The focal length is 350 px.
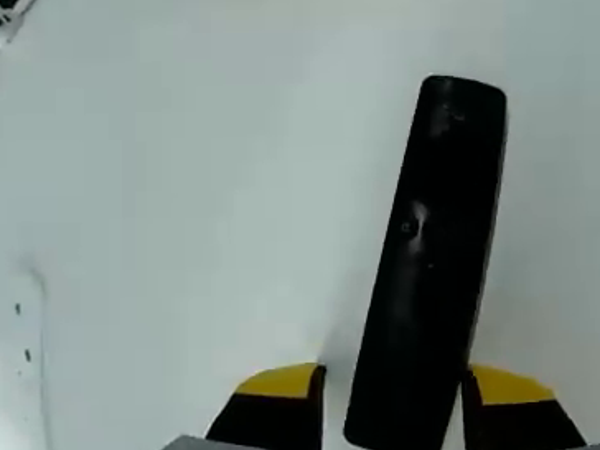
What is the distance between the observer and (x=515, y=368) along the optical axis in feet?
0.364

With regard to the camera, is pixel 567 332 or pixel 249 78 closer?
pixel 567 332

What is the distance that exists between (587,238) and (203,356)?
0.584 feet

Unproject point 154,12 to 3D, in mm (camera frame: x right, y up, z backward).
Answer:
(-122, 149, -211)

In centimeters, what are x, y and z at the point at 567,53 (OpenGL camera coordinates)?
(13.1, 8.8, -12.2)

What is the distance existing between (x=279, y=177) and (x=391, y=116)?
0.056 m

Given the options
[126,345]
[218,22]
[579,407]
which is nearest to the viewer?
[579,407]

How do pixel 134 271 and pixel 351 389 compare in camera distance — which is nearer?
pixel 351 389

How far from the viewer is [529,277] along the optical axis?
115 millimetres

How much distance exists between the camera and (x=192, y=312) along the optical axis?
0.156 meters

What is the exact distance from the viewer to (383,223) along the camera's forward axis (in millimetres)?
137

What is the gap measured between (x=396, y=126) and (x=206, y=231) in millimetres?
98

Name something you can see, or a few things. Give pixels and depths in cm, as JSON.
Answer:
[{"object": "white table", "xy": [185, 149], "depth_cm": 17.2}, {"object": "long black remote control", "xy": [431, 256], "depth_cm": 11.7}]

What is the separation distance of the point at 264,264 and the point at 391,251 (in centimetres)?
5.5

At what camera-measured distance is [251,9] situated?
18.1 centimetres

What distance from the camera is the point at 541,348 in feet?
0.357

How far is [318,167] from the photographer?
149 millimetres

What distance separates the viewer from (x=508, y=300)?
11.6cm
